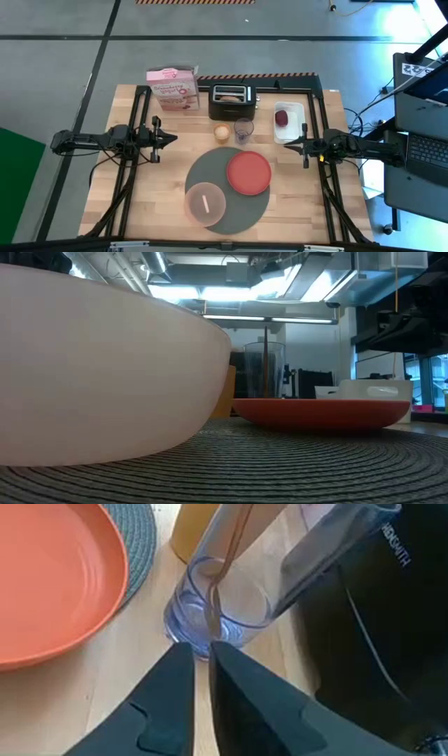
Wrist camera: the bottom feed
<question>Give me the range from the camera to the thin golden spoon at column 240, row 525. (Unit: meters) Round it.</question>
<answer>Roughly 0.25 meters from the viewpoint.</answer>
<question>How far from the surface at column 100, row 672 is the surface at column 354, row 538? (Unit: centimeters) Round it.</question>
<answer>roughly 15 centimeters</answer>
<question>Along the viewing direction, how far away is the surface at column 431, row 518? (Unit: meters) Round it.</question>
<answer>0.33 meters.</answer>
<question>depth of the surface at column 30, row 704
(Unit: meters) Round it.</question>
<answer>Looks like 0.21 meters.</answer>
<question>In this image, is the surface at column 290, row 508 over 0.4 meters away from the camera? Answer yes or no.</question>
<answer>no</answer>
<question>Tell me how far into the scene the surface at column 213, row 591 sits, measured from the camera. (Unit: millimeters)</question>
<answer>That's 274 millimeters.</answer>
